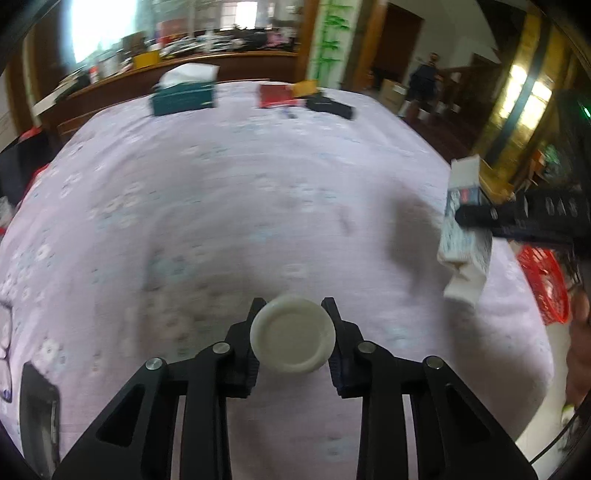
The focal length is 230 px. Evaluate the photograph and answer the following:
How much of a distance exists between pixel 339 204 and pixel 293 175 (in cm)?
7.1

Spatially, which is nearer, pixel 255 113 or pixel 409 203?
pixel 409 203

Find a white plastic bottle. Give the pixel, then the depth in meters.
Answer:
(293,340), 0.072 meters

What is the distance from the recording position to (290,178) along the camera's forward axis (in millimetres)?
275

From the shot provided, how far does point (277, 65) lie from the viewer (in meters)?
0.629

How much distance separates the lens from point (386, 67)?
3.127 meters

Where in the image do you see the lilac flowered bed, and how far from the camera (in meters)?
[229,207], 0.235 meters

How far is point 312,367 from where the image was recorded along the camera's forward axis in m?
0.068

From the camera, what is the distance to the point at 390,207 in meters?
0.269

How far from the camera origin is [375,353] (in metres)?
0.070

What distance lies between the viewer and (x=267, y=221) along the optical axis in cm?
23.0

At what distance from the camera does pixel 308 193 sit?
262 mm

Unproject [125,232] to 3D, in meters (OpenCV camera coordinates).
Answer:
(-0.183, -0.015, 0.197)

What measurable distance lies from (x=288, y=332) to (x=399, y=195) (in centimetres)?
28.0

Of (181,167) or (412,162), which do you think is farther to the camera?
(412,162)

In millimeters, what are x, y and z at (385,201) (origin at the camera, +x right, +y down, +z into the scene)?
(119, -58, 275)

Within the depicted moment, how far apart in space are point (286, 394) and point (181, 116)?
0.482 meters

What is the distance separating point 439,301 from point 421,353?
0.063 m

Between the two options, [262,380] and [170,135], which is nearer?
[262,380]

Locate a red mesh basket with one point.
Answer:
(543, 281)
